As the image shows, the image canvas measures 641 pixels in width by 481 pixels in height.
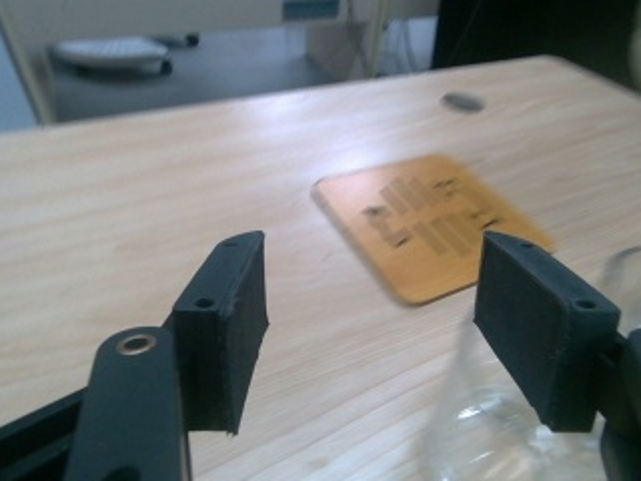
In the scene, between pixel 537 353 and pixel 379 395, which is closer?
pixel 537 353

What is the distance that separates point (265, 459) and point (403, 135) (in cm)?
32.6

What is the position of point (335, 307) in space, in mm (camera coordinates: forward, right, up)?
(265, 9, -41)

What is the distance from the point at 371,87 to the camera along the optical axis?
0.508m

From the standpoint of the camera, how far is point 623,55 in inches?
48.48

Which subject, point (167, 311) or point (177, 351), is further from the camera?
point (167, 311)

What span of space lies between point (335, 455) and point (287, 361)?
0.181 ft

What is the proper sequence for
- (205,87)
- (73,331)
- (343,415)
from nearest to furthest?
(343,415) → (73,331) → (205,87)

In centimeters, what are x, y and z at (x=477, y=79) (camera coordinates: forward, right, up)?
(55.5, 20.3, 20.8)

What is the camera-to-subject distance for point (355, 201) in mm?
342

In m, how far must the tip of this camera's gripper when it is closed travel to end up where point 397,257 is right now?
0.187

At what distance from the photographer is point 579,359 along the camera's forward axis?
0.232 ft

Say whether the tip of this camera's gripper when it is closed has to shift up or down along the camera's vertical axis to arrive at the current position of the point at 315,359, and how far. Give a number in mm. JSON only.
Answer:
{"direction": "down", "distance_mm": 58}

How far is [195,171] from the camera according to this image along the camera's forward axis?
0.359 metres

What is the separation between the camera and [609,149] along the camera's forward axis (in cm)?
44.3

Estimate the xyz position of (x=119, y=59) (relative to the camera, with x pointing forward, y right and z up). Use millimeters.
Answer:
(1727, -799, 720)

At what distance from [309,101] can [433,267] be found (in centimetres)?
25.9

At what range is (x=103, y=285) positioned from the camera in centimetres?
26.5

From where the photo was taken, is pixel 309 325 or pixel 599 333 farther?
pixel 309 325

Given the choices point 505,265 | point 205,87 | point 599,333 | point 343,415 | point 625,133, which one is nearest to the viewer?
point 599,333

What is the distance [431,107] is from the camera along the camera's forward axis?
1.581 feet

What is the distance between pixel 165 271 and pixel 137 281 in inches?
0.69

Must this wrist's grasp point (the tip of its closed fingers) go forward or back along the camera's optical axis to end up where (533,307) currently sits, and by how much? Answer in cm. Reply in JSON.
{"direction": "back", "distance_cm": 3.4}

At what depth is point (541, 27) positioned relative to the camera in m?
1.435

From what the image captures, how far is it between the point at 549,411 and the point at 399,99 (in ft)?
1.503

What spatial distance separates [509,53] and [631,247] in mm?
1443

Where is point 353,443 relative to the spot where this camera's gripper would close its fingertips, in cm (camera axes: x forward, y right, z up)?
(9.2, 0.4, -8.9)
